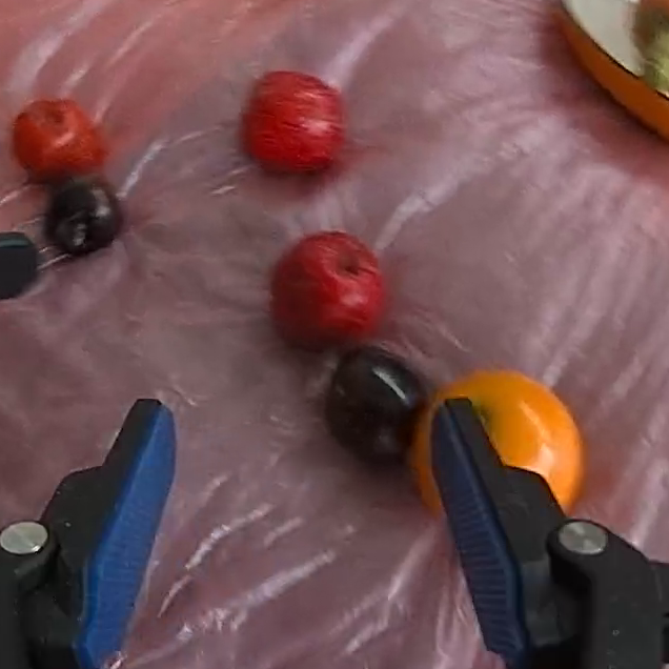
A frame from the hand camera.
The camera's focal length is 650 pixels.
Starting from the red apple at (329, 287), which way in the image do you go to reach the orange at (533, 430): up or down?

down

Do you think the red apple is narrow enough for the gripper fingers if they open to 20 mm? (Y/N)

N

With the red apple as the goal, is the required motion of the orange at (533, 430) to the left or to the right in the image?

left

